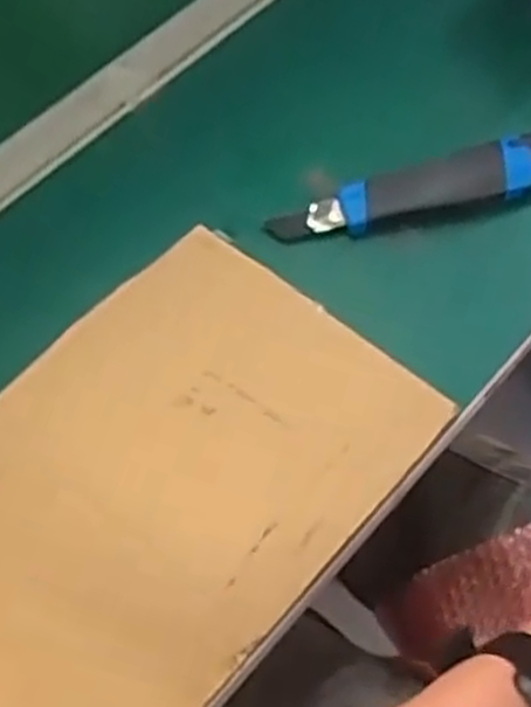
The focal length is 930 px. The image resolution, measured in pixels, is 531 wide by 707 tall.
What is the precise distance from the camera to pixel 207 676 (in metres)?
0.435

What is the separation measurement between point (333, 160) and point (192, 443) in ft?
1.285

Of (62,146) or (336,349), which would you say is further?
(62,146)

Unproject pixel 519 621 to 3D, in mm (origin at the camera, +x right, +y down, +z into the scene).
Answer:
(159, 167, 560)

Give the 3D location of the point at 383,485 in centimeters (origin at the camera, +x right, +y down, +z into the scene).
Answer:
(6.2, 7.0, 48.2)

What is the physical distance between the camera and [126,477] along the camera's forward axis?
0.493 m

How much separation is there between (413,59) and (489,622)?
472 mm

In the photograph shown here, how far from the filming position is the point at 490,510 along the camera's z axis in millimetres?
605

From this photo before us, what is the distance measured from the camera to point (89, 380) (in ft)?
1.706

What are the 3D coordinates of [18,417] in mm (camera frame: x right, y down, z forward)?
(-131, 35, 507)

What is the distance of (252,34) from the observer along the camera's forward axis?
703mm

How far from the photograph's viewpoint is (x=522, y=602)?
0.562 meters

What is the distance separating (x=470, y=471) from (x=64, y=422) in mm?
274

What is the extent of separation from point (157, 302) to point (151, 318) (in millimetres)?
11

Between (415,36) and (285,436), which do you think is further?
(415,36)

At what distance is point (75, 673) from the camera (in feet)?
1.460

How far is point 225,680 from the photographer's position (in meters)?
0.433

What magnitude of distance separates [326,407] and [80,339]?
14.7 centimetres

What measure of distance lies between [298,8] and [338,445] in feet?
1.257

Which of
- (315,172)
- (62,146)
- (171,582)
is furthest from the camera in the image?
(315,172)

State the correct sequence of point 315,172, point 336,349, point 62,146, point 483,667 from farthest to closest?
1. point 315,172
2. point 62,146
3. point 336,349
4. point 483,667

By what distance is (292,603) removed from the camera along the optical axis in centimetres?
45.1

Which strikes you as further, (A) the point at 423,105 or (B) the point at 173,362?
(A) the point at 423,105
